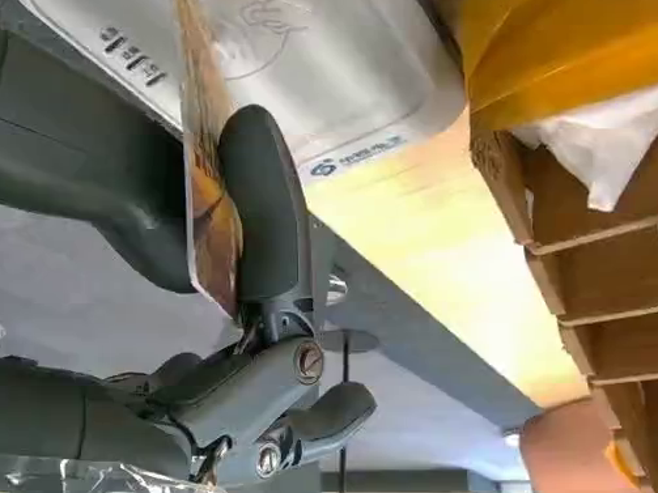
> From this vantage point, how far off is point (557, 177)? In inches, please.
6.1in.
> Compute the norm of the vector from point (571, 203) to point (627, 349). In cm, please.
5.5cm.
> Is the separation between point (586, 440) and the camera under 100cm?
Yes.
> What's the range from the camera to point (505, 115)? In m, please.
0.145m.
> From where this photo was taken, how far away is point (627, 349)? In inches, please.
7.0in.
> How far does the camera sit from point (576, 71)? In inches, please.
5.5in.
